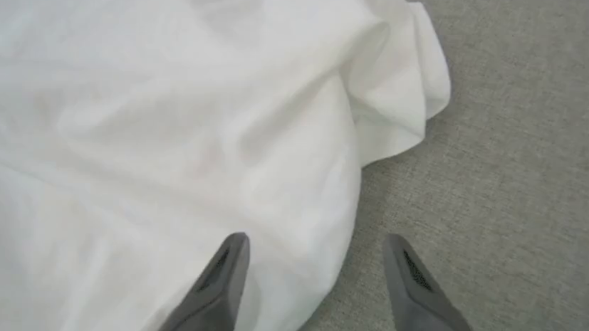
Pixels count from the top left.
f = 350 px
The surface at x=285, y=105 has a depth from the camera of 15.2 cm.
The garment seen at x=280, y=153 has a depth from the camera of 15.2 cm.
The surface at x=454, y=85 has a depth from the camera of 17.1 cm.
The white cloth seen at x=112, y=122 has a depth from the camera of 17.1 cm.
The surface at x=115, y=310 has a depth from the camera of 14.0 cm.
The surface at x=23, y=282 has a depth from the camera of 15.4 cm.
